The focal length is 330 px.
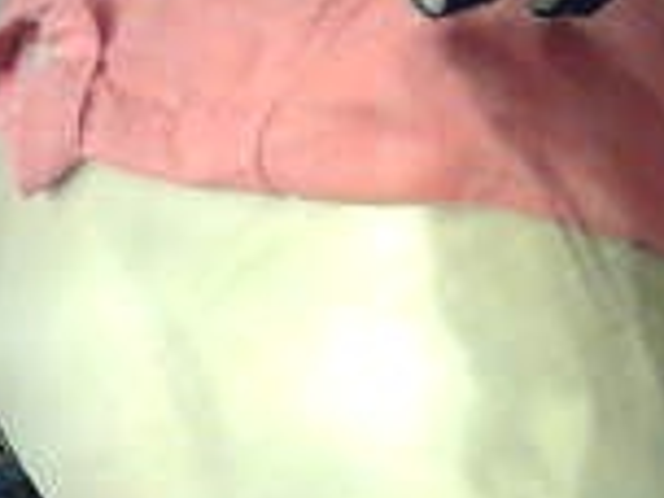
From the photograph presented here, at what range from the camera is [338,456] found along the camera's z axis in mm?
91

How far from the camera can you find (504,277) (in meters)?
0.079

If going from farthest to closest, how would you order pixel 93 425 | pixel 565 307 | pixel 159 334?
pixel 93 425 → pixel 159 334 → pixel 565 307

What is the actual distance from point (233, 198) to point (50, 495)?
1.150 ft

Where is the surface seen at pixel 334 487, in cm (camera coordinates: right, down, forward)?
(0.1, 8.0, 9.1)

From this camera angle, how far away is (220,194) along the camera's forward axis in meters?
0.107

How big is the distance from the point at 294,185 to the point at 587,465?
11.4 cm

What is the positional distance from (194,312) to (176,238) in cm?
2.7

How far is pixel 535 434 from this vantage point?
2.85 inches

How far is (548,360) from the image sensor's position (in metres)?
0.074

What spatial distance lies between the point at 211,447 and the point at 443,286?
0.351 feet

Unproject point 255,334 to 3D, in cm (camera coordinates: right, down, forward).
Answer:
(-2.5, 2.6, 10.2)

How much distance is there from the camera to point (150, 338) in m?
0.119

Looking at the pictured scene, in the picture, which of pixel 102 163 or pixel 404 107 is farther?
pixel 102 163

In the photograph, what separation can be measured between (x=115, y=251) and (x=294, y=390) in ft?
0.313

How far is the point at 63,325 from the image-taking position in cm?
14.4

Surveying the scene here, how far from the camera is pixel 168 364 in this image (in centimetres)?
11.6

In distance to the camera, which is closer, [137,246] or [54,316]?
[137,246]

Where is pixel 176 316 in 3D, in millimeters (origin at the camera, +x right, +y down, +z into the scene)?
(-57, 22, 113)

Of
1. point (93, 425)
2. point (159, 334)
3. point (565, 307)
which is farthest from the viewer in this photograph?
point (93, 425)

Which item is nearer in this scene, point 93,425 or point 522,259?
point 522,259

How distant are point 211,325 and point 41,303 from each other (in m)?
0.133

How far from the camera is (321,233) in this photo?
0.313ft
